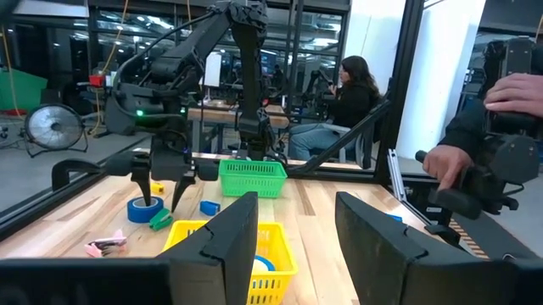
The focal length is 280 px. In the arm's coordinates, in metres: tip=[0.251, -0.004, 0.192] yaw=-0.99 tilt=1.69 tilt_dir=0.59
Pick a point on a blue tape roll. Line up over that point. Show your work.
Blue tape roll: at (142, 213)
Where the gripper would land: below the image
Gap right in the image: about -0.223 m
Gap up in the image: about 0.336 m
Image right, in the arm's axes = (cos(yaw), sin(yaw)) = (cos(-0.99), sin(-0.99)) = (0.549, -0.836)
Image up, in the arm's axes = (-sin(yaw), cos(yaw)) = (0.836, 0.549)
Move = gap right * image right + gap up * image up = -0.223 * (0.549, -0.836) + 0.336 * (0.836, 0.549) = (0.158, 0.371) m
Target = tip + move = (0.251, -0.004) + (0.158, 0.371) = (0.409, 0.367) m
Length of the move = sqrt(0.158^2 + 0.371^2) = 0.403 m
Lined up before moving (within 0.02 m)? 0.403 >= 0.02, so no
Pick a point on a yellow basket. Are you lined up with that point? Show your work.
Yellow basket: at (268, 285)
Where the gripper would land: below the image
Gap right in the image: about -0.001 m
Gap up in the image: about 0.162 m
Image right, in the arm's axes = (cos(yaw), sin(yaw)) = (cos(-0.99), sin(-0.99)) = (0.549, -0.836)
Image up, in the arm's axes = (-sin(yaw), cos(yaw)) = (0.836, 0.549)
Move = gap right * image right + gap up * image up = -0.001 * (0.549, -0.836) + 0.162 * (0.836, 0.549) = (0.135, 0.090) m
Target = tip + move = (0.251, -0.004) + (0.135, 0.090) = (0.386, 0.086) m
Length of the move = sqrt(0.135^2 + 0.090^2) = 0.162 m
Lined up (within 0.02 m)? 0.162 >= 0.02, so no
